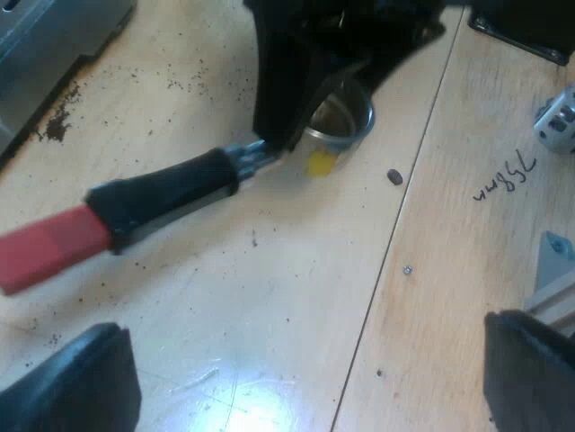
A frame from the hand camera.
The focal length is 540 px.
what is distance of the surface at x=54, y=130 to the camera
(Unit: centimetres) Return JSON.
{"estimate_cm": 35.2}
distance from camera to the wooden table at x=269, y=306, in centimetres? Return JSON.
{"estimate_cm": 32.5}
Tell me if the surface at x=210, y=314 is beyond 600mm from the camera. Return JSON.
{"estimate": false}
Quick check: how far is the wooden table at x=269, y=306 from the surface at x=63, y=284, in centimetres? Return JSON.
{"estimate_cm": 11.7}
